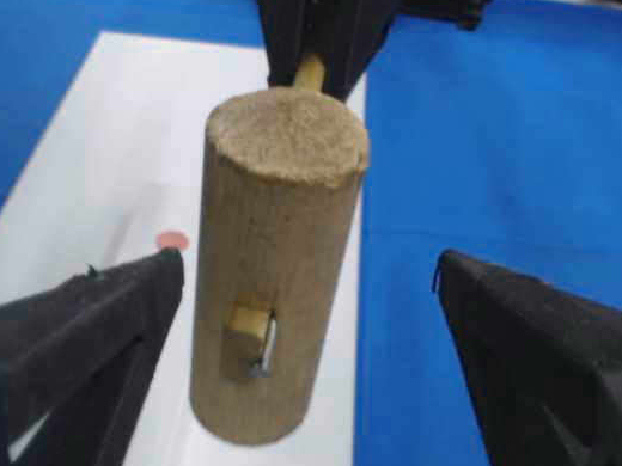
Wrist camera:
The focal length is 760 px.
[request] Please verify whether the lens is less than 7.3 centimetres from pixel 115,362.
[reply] No.
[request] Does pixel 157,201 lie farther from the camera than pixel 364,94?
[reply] No.
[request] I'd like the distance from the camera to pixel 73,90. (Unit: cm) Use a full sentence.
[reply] Pixel 73,90 sits 57.1 centimetres from the camera.
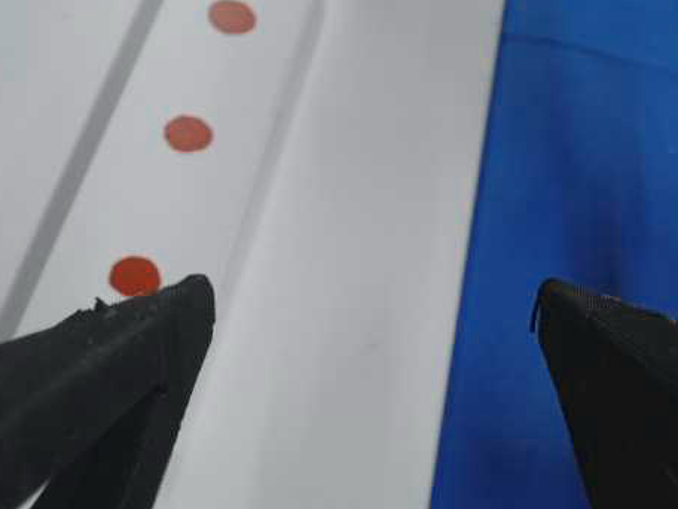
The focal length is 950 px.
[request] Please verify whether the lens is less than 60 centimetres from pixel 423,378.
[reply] Yes.
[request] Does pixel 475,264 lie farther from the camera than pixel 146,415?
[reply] Yes.
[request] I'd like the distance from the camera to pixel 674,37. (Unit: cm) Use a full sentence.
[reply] Pixel 674,37 sits 44.1 centimetres from the camera.
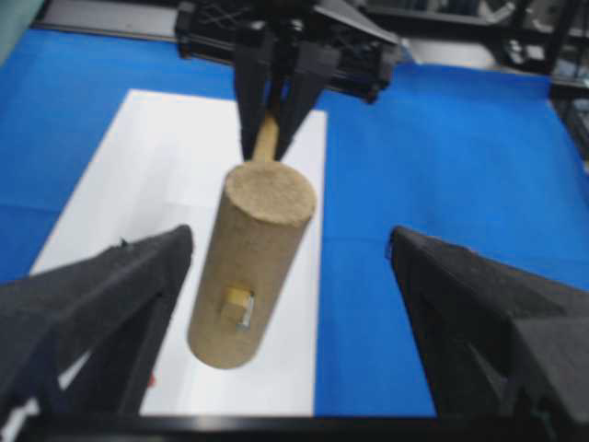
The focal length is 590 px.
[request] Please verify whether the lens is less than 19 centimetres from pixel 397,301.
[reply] No.
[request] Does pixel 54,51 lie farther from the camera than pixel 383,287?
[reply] Yes.
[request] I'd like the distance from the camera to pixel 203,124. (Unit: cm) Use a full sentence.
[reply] Pixel 203,124 sits 62.2 centimetres from the camera.
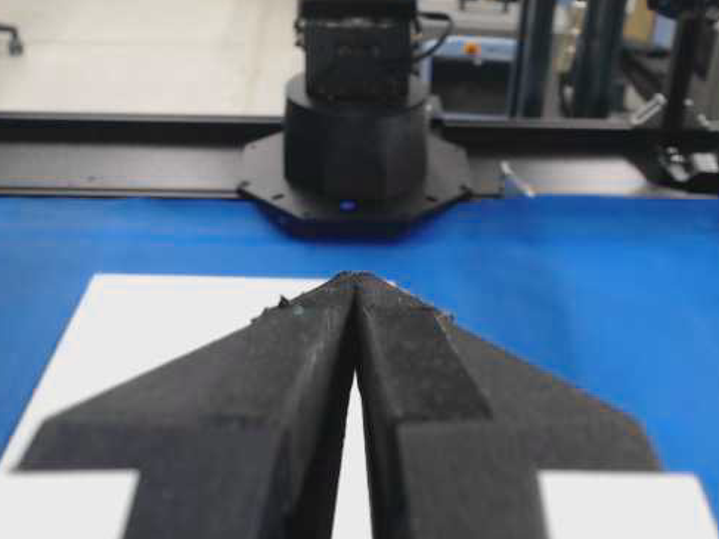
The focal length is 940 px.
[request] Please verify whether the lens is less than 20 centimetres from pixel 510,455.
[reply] Yes.
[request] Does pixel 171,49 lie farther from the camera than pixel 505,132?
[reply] Yes.
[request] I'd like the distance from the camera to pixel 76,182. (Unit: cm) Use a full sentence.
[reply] Pixel 76,182 sits 82.7 centimetres from the camera.
